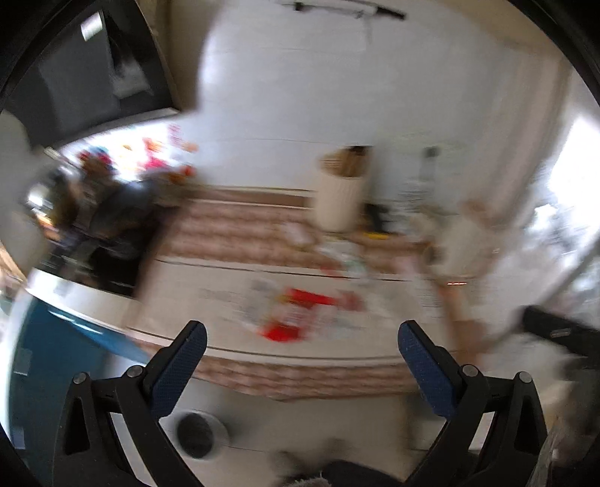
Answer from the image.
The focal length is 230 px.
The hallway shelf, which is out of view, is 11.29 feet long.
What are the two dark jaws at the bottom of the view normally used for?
Gripping and picking things up
Please tell me the depth of the bin at [198, 434] as seen from the camera. Answer in inches. No need to be exact.
28 inches.
Estimate the distance from the camera to the point at [202, 91]. Answer in inches. No need to be exact.
20 inches.
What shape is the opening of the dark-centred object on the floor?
Its opening is round.
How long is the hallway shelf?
The hallway shelf is 11.29 feet long.
Depth estimate for the blurred red wrapper at [296, 314], please. Answer in inches. No need to be exact.
20 inches.
Camera distance of the point at [210, 423]? Answer in inches. No need to be exact.
28 inches.
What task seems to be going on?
Possibly tidying a cluttered counter
